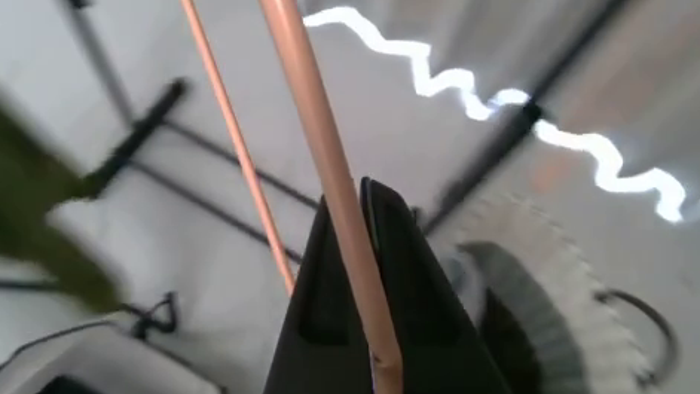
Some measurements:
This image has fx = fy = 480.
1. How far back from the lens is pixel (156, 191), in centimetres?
118.8 centimetres or so.
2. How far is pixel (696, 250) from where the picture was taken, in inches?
Estimated at 54.5 inches.
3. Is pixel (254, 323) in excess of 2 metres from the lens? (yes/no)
no
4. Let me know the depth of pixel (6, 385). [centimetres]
I'd say 75.3 centimetres.
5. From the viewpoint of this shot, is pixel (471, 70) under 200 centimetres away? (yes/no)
yes
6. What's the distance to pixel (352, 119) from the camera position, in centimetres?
Somewhere near 135.9 centimetres.
